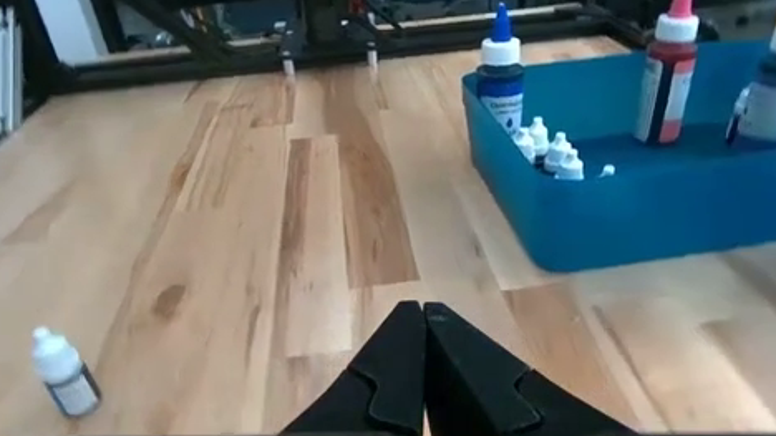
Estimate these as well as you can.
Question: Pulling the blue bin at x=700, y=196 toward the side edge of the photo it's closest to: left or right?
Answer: right

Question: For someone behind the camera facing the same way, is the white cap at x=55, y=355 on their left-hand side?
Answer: yes

